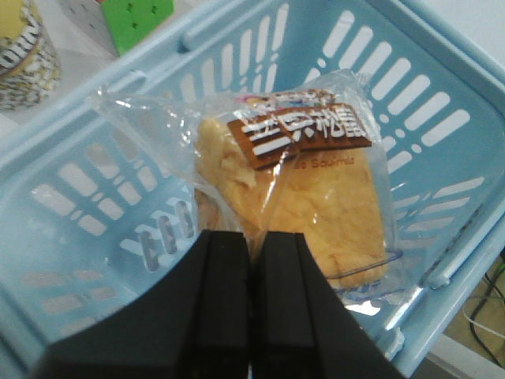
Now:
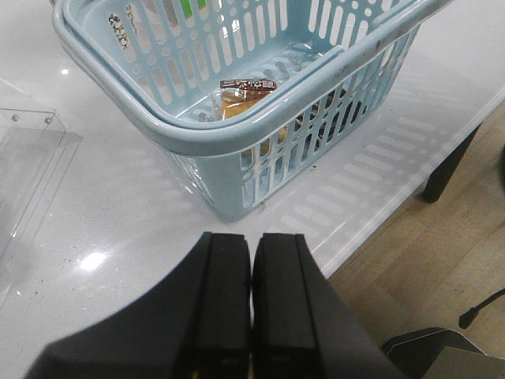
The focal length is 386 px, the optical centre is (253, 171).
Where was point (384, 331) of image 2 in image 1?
hidden
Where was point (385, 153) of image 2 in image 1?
hidden
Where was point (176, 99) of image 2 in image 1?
[129, 210]
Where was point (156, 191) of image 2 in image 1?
hidden
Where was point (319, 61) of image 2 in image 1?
hidden
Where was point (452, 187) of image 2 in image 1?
hidden
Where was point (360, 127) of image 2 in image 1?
hidden
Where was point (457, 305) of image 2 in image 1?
hidden
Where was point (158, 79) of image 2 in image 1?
[106, 206]
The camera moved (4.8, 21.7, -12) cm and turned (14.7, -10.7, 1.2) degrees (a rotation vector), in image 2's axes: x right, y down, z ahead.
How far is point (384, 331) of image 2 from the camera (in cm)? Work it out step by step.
In image 1: hidden, so can't triangulate
Depth ≈ 107.9 cm
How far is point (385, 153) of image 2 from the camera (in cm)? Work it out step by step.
In image 1: hidden, so can't triangulate
Depth ≈ 44.3 cm
